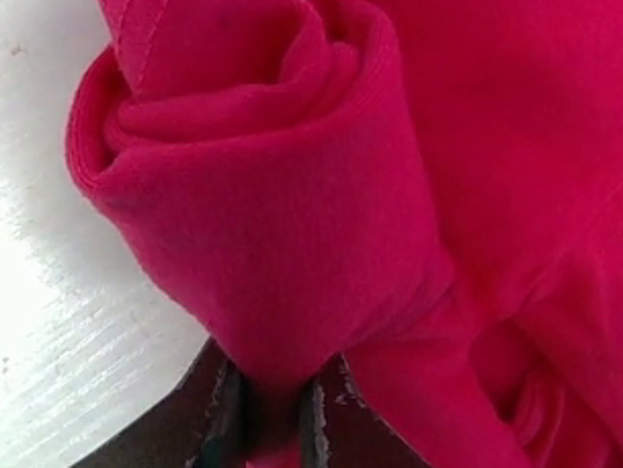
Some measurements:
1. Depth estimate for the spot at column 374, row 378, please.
155 millimetres
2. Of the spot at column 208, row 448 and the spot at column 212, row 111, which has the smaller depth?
The spot at column 208, row 448
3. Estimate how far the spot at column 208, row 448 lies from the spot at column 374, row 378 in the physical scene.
70 millimetres
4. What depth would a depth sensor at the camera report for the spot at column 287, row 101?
123 millimetres
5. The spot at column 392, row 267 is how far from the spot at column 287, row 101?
35 millimetres
